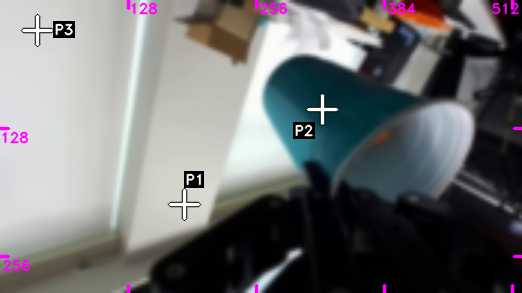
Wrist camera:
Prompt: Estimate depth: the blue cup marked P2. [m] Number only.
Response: 0.17

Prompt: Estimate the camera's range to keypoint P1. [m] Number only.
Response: 1.81

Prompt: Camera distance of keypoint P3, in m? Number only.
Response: 1.11

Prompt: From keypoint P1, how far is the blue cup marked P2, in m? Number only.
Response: 1.76

